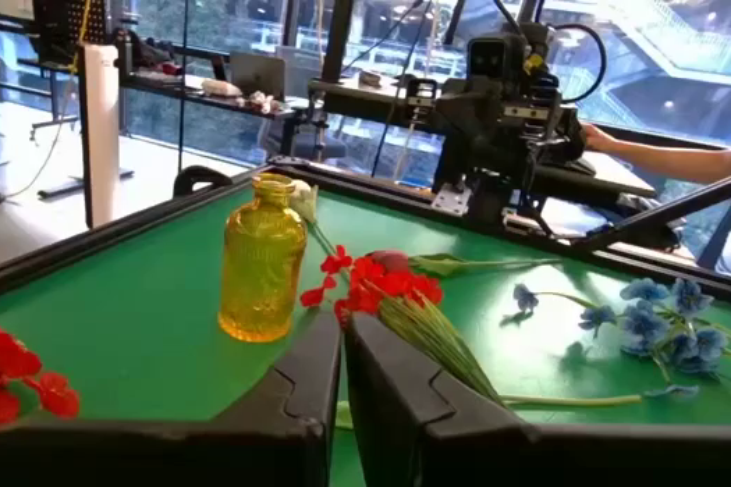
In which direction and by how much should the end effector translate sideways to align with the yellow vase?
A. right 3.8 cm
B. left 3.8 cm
B
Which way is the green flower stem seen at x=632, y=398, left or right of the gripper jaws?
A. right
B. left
A
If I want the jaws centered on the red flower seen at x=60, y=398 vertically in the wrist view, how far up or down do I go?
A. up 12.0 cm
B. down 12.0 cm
B
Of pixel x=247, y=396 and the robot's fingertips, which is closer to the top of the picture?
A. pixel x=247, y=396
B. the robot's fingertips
B
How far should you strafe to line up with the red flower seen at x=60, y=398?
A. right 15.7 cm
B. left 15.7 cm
B
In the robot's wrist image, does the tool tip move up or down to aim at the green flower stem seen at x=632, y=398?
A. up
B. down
B
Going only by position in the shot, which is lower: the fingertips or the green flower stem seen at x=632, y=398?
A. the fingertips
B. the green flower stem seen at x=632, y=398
B
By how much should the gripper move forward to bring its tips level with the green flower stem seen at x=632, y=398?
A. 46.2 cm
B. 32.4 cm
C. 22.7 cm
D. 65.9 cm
C
